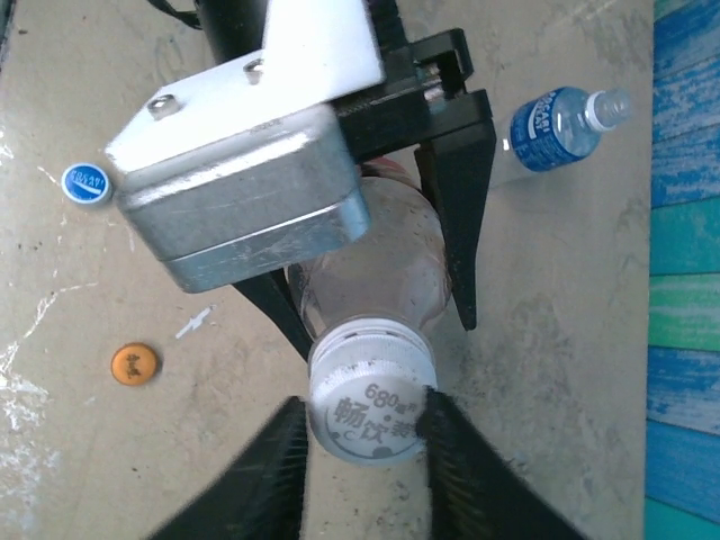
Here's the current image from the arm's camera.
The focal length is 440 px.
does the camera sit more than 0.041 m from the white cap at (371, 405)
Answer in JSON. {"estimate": true}
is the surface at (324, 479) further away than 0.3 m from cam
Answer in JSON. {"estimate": true}
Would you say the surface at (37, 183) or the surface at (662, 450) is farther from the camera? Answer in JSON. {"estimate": "surface at (662, 450)"}
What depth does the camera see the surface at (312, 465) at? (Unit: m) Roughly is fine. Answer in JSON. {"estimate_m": 0.37}
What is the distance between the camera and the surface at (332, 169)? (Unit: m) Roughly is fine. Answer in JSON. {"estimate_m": 0.07}
